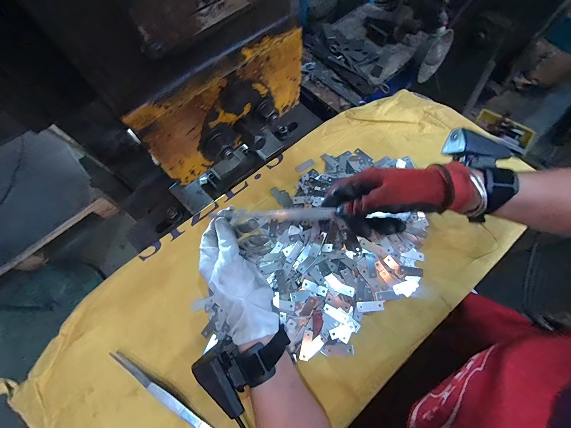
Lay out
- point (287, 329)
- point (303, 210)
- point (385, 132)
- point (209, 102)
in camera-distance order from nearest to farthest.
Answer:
point (209, 102) → point (287, 329) → point (303, 210) → point (385, 132)

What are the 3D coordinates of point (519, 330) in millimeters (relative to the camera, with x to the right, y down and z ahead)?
(363, 181, 396)

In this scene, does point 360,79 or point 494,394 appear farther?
point 360,79

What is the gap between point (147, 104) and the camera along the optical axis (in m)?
0.189

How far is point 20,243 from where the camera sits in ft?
3.031

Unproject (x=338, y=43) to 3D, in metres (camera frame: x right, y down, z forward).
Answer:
(0.175, -0.567, 0.846)

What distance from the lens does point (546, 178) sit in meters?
0.265

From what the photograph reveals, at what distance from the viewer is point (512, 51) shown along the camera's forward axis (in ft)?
3.759

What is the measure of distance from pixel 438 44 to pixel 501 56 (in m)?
0.695

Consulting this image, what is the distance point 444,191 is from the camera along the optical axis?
0.848ft

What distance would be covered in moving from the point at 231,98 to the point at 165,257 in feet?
0.847

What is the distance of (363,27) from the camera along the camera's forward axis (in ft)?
2.786

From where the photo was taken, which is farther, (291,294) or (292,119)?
(292,119)

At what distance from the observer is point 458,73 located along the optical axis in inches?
41.14

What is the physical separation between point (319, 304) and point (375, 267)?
0.319 ft

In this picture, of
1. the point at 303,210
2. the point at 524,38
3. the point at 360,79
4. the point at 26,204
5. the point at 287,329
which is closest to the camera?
the point at 287,329

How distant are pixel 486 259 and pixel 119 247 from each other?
1254 mm

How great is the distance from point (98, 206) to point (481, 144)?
4.176 ft

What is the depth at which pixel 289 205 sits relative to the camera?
1.337 feet

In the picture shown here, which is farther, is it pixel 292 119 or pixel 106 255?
pixel 106 255

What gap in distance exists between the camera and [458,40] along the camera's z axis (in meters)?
0.912

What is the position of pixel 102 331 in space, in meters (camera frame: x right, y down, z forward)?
(-0.241, 0.155, 0.336)

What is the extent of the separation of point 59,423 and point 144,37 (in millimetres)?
411
